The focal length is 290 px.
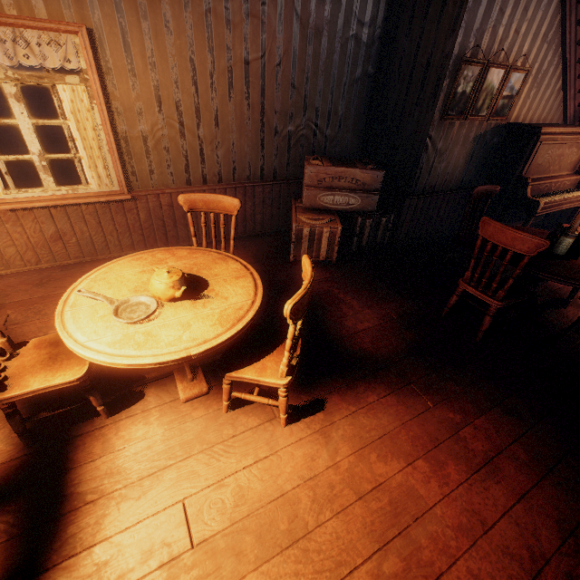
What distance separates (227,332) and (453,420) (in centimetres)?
195

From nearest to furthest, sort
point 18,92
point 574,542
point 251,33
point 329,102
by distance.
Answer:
1. point 574,542
2. point 18,92
3. point 251,33
4. point 329,102

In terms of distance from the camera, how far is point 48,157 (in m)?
3.22

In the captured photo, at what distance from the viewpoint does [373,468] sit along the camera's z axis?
201 cm

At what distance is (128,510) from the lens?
1725 millimetres

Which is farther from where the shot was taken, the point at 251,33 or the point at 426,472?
the point at 251,33

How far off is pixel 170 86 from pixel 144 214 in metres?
1.57

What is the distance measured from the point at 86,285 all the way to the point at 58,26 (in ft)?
8.35

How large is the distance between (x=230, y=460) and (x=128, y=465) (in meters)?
0.67

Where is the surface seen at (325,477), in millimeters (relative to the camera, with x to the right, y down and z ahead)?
(240, 1253, 1941)

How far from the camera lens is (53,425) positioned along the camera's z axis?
2.10m

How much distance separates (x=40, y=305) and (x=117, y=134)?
2.11 m

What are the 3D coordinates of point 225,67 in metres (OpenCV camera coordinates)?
(-0.79, -2.71, 3.53)

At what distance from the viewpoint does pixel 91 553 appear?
1.56 m

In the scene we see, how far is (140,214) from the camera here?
3922mm

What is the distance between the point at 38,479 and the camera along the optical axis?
1822 millimetres

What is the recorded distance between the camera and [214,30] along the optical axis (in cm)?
330

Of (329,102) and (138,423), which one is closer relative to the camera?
(138,423)

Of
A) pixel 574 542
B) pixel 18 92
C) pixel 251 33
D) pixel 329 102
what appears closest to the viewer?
pixel 574 542

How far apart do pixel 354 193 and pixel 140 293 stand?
316 cm

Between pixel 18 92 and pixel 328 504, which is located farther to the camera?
pixel 18 92

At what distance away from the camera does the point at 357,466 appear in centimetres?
201

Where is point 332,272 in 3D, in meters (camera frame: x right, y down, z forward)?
(0.59, -0.25, 4.06)
